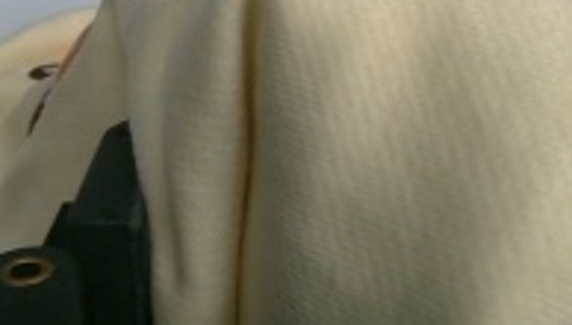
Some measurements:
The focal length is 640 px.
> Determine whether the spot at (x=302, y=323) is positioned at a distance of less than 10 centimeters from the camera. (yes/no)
Yes
